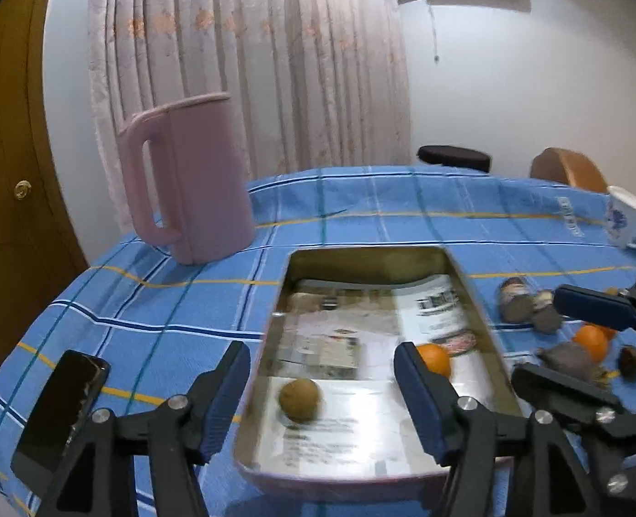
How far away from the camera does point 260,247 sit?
0.378m

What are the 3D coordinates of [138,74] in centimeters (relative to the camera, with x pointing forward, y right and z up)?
(61.5, -56.9, 59.8)

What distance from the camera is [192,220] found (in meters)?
0.329

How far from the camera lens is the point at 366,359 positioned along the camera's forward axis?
0.201 m

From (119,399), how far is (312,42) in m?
1.560

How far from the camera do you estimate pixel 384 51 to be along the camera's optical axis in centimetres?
177.2

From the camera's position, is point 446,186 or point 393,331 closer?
point 393,331

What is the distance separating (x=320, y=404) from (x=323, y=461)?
0.042 metres

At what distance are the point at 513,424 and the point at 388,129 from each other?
2.377 meters

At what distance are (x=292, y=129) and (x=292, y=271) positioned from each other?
1241 mm

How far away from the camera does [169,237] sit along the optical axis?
31.6 centimetres

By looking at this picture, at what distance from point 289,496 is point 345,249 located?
20.7cm

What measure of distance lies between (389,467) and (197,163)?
0.351 meters

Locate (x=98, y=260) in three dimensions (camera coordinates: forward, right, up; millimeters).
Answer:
(325, -326, 3)

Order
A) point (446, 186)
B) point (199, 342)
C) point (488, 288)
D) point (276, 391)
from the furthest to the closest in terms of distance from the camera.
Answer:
point (446, 186)
point (488, 288)
point (199, 342)
point (276, 391)

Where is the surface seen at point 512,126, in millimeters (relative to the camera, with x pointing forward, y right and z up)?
(1854, 1711, 1201)

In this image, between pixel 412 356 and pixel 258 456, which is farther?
pixel 258 456

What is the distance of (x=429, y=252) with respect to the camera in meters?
0.252

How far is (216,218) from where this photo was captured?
1.132 feet

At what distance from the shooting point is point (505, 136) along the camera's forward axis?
1938 mm

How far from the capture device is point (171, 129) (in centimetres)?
27.0

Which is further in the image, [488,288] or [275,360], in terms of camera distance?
[488,288]

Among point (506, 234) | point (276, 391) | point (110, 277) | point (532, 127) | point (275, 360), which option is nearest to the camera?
point (276, 391)
